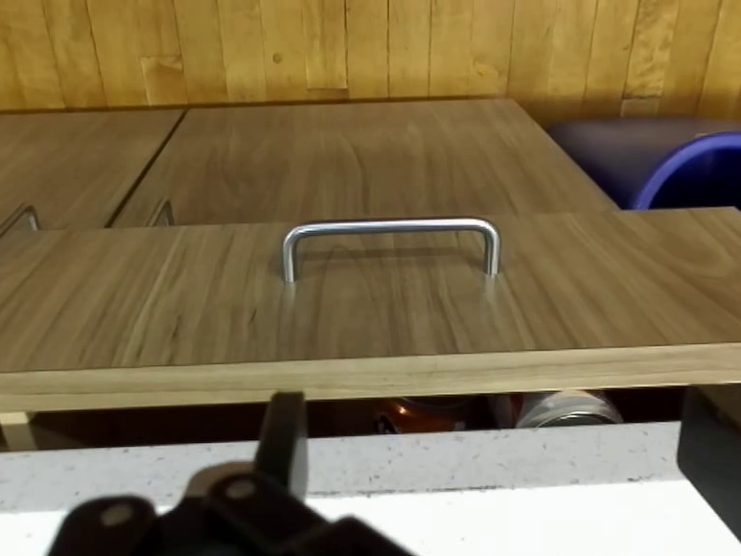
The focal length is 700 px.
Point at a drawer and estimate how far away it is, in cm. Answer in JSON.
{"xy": [265, 164], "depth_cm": 71.9}
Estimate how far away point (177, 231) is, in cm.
40.4
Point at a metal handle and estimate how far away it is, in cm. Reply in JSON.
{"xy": [422, 223], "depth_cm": 33.8}
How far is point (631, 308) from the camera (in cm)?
32.2
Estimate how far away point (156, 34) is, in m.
0.960
